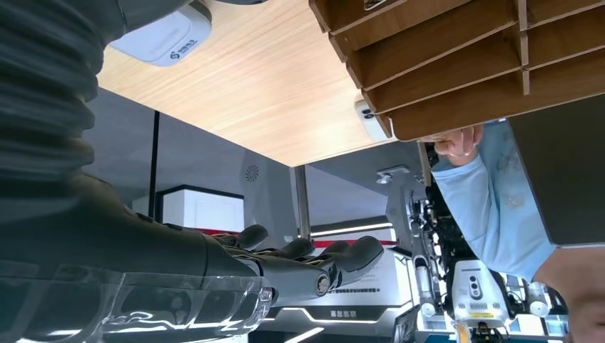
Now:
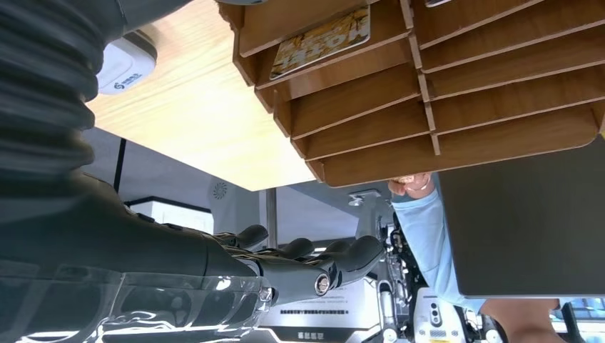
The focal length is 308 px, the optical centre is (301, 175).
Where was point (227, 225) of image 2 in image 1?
[260, 210]
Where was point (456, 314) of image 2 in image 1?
[497, 287]
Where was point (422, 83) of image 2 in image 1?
[522, 8]
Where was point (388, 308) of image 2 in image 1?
[425, 282]
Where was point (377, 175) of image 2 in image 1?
[453, 124]
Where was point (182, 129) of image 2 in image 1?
[229, 102]
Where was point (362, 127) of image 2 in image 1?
[439, 71]
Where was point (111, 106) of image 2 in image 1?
[162, 81]
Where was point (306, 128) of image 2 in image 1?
[380, 76]
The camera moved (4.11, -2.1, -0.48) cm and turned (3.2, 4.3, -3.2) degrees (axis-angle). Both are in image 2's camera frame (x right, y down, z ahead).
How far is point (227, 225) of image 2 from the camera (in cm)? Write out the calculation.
Same point in image 1: (260, 210)
Lens distortion: small
Without the rotation = (260, 210) rotated by (-3.2, -4.3, 3.2) degrees = (233, 225)
Disparity in x = 233 - 227 = 6 px, too small to triangulate
Depth: about 156.3 cm
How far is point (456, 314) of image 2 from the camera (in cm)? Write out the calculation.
Same point in image 1: (497, 287)
Lens distortion: small
Without the rotation = (497, 287) rotated by (-3.2, -4.3, 3.2) degrees = (463, 312)
Disparity in x = 463 - 456 = 7 px, too small to triangulate
Depth: about 179.2 cm
